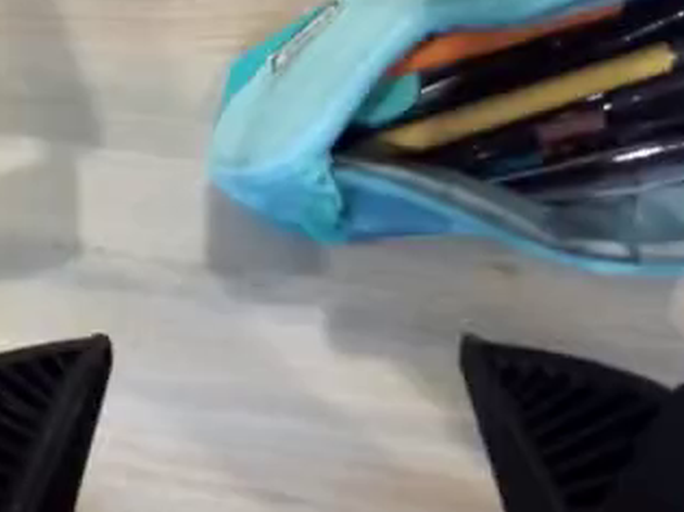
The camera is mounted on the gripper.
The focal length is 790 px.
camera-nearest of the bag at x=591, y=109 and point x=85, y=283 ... The bag at x=591, y=109.
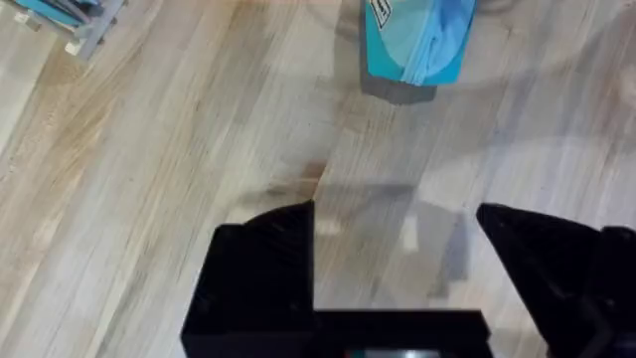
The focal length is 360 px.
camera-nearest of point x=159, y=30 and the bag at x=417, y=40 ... The bag at x=417, y=40.
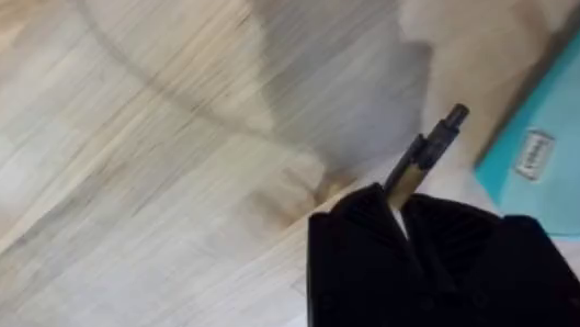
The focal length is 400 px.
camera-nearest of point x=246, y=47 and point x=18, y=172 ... Point x=246, y=47.
